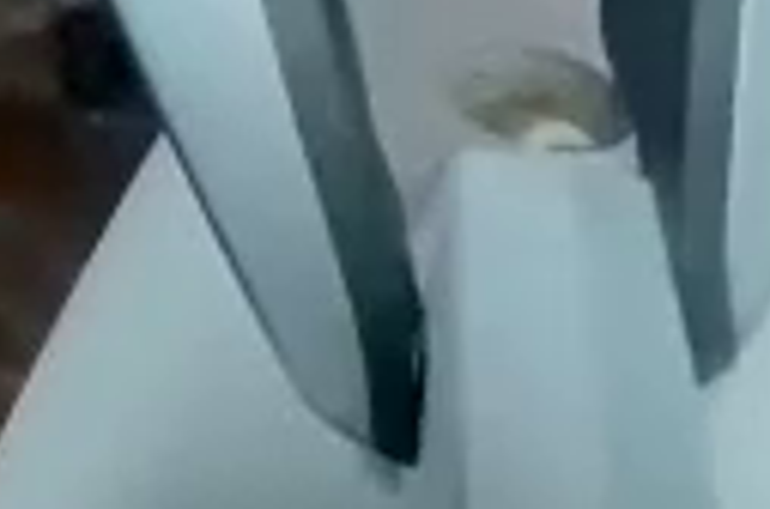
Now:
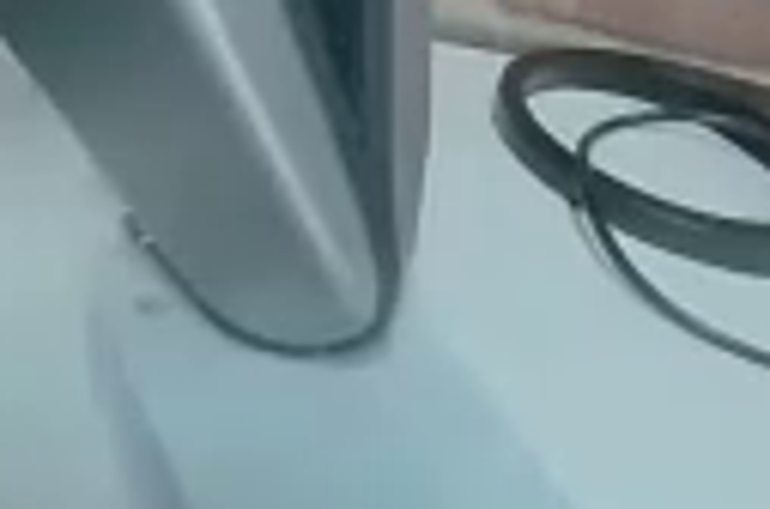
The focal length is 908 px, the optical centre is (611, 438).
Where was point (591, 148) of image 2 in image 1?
out of view
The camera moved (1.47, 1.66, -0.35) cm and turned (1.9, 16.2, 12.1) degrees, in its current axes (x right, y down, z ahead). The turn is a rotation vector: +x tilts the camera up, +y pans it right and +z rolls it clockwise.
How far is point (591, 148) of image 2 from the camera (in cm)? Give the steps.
Match in image 1: out of view, so can't triangulate
Depth ≈ 31.6 cm
